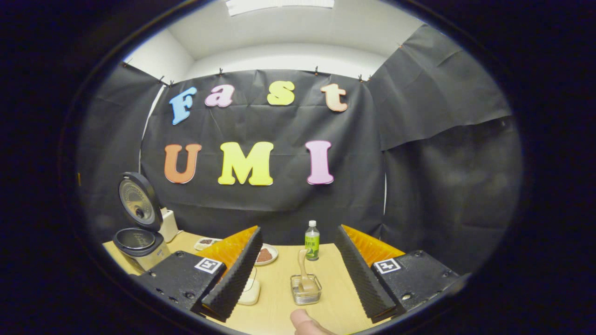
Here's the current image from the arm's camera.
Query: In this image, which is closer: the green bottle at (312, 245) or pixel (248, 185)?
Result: the green bottle at (312, 245)
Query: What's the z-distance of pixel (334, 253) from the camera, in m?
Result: 0.606 m
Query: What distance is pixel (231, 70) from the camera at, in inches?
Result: 35.3 in
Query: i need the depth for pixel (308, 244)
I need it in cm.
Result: 55.5 cm
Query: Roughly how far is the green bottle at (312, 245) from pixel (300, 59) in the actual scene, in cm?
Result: 156.4 cm
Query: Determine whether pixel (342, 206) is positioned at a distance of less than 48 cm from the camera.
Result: no
